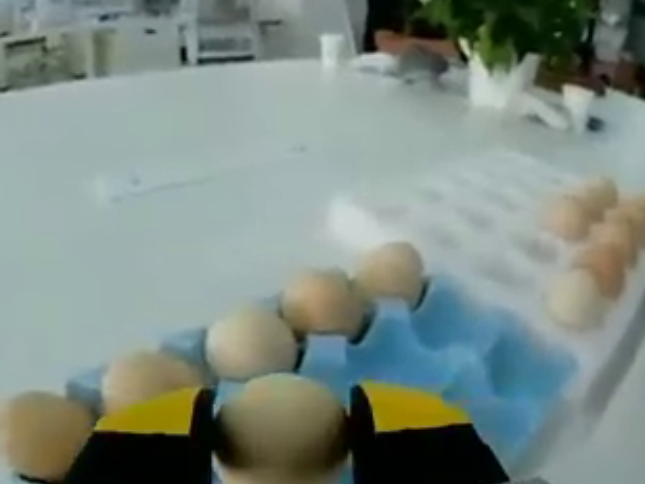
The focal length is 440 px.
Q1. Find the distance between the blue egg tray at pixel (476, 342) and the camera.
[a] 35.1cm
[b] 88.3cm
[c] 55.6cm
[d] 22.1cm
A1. [d] 22.1cm

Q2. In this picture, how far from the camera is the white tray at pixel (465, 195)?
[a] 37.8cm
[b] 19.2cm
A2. [a] 37.8cm

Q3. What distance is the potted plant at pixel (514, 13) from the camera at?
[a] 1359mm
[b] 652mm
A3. [b] 652mm

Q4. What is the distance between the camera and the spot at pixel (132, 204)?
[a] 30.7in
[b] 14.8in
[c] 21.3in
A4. [b] 14.8in

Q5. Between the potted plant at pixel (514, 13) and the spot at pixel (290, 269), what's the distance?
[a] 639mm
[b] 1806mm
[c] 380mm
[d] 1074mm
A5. [a] 639mm

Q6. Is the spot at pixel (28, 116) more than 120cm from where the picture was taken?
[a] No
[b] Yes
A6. [a] No

